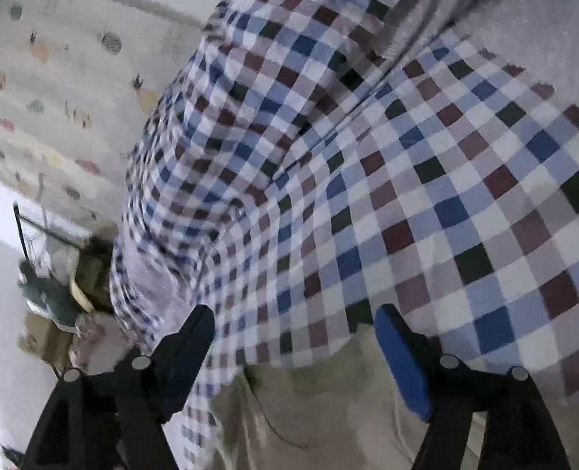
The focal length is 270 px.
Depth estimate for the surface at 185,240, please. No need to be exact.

50 centimeters

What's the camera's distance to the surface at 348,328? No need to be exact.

20 centimeters

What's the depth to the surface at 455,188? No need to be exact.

17 centimeters

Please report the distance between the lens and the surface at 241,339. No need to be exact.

33 centimeters

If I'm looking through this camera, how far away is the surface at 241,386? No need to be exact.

28 centimeters

